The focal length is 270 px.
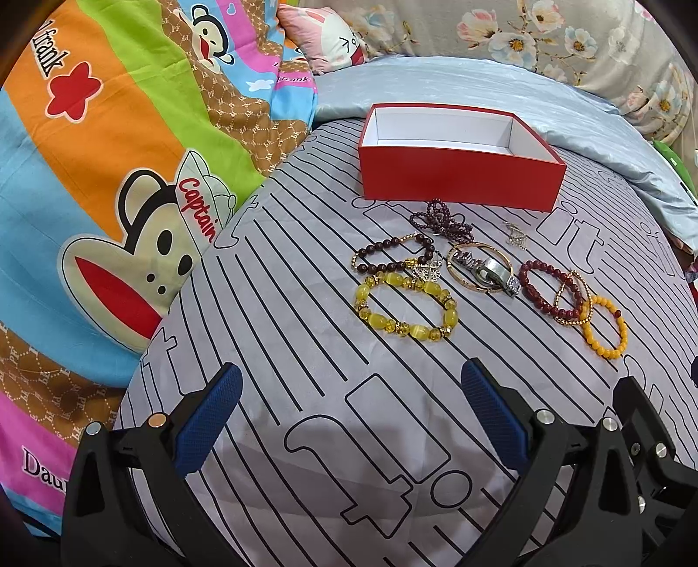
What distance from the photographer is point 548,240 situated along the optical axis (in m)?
0.220

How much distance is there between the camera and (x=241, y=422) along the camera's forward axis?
0.160m

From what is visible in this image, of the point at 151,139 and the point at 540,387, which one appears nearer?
the point at 540,387

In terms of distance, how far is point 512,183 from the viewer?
0.229 meters

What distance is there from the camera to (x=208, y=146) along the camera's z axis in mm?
275

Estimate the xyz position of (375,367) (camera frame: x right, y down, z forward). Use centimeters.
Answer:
(1.8, 5.7, 17.6)

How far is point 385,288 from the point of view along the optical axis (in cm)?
21.6

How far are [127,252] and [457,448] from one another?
0.305 meters

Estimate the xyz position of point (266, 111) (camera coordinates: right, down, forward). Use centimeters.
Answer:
(-15.8, -33.0, 41.9)

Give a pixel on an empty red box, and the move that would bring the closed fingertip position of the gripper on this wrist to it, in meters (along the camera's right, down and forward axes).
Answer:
(457, 178), offset (0.111, -0.142, 0.112)

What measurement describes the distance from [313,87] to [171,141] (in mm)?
432

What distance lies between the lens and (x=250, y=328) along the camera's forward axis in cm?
20.7

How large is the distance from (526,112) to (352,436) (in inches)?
24.98

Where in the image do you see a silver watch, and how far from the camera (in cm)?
(483, 268), 20.0 cm

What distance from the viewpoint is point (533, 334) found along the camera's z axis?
170 millimetres

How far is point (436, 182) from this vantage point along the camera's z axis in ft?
0.828

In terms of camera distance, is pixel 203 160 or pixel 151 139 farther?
pixel 203 160

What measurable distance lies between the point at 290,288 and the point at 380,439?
0.141 m

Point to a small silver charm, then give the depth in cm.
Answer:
(515, 232), 23.2 cm

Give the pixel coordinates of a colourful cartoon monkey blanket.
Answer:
[109, 175]

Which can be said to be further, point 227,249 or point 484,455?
point 227,249
